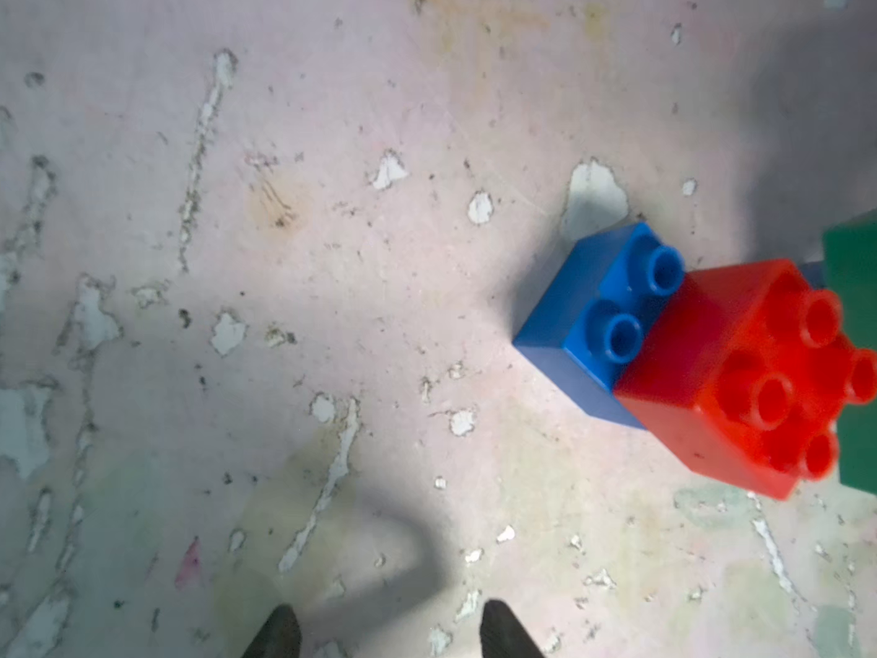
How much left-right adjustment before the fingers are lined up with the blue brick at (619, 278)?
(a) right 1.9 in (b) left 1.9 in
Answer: a
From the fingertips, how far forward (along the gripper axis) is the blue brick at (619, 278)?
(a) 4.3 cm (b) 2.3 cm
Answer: b
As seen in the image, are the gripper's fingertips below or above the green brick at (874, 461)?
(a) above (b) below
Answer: b
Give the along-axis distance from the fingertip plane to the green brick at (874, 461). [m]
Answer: 0.022 m
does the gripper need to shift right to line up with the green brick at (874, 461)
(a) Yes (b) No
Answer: a
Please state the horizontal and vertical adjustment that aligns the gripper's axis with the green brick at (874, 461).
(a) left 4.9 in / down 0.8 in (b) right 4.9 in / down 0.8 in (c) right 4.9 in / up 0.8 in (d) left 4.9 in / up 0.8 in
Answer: c
